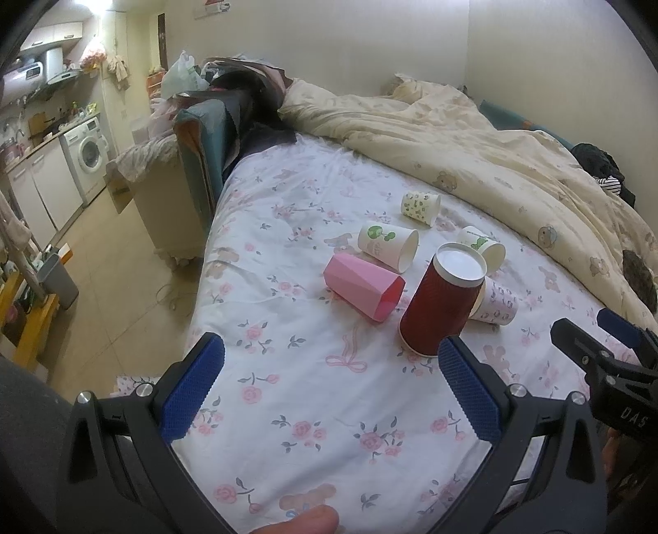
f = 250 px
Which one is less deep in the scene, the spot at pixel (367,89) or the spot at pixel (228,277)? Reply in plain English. It's the spot at pixel (228,277).
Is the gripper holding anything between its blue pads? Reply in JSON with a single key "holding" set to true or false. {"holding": false}
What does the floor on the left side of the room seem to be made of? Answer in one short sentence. The floor seems to be made of tiles.
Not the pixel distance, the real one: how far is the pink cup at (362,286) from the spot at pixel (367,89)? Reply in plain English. ~155.6 centimetres
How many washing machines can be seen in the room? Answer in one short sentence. There is one washing machine.
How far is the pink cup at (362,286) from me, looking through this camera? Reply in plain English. 29.9 centimetres, roughly.
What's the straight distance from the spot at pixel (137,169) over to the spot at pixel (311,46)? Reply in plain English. It comes to 125.2 centimetres.
